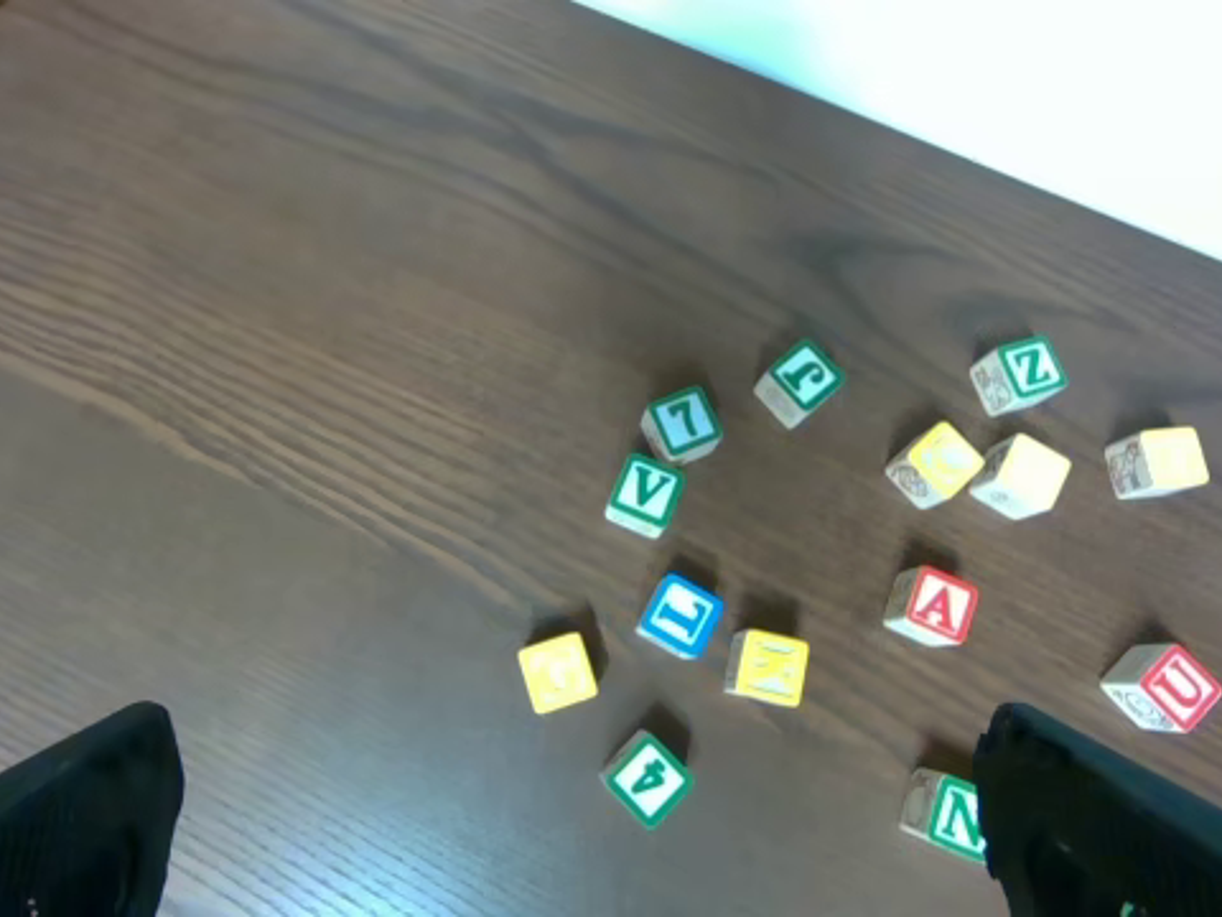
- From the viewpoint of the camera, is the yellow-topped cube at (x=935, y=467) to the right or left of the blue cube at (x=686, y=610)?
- Right
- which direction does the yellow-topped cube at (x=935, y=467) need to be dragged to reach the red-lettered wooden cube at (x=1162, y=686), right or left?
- Right
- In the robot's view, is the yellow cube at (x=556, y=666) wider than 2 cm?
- Yep
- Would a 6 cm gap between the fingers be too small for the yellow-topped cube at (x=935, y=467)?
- Nope
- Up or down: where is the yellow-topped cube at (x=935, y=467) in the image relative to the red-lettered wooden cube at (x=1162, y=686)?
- Up
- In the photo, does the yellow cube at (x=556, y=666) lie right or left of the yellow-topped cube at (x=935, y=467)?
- Left
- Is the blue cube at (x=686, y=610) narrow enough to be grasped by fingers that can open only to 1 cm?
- Nope
